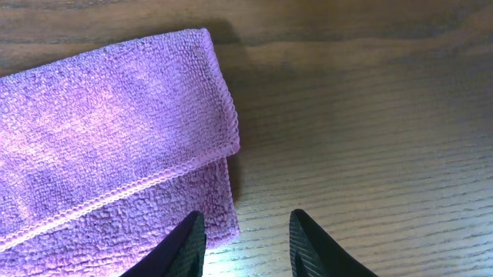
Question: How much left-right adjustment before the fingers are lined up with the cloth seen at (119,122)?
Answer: 6.1 cm left

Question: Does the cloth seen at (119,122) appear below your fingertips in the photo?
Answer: no

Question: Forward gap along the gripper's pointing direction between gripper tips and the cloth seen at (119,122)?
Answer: 4.0 cm

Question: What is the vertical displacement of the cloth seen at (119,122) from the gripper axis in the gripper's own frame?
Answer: 2.8 cm up

